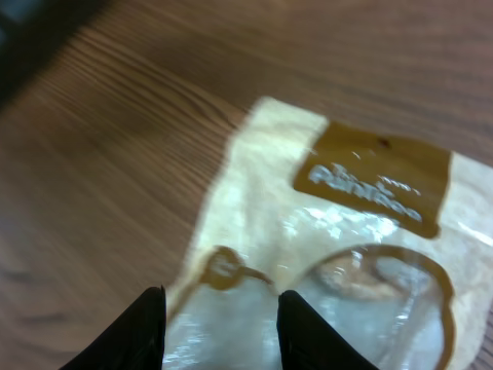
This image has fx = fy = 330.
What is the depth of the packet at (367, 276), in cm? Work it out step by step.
True span ≈ 15.0 cm
Edge pixels: (196, 227), (488, 311)
Span in the image = √((488 - 196)² + (311 - 227)²) = 304 px
Depth = focal length × true span / span in the image = 330 × 15.0 / 304 = 16.3 cm
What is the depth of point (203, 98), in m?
0.234
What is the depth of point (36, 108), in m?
0.263
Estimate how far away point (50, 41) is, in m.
0.264
